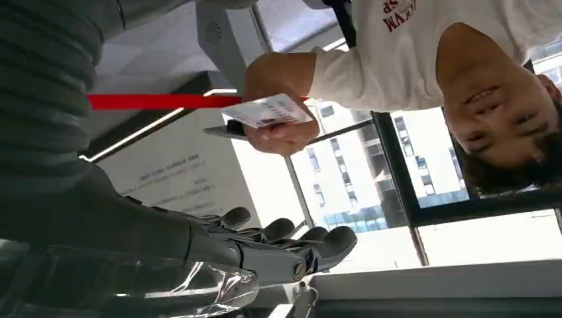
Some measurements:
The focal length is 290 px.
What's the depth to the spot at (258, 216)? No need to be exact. 325cm.
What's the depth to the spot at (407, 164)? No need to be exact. 350cm.
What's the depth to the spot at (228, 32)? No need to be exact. 119cm.
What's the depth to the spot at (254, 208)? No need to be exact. 324cm.
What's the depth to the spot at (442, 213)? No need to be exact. 338cm.
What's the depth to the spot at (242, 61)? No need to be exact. 120cm.
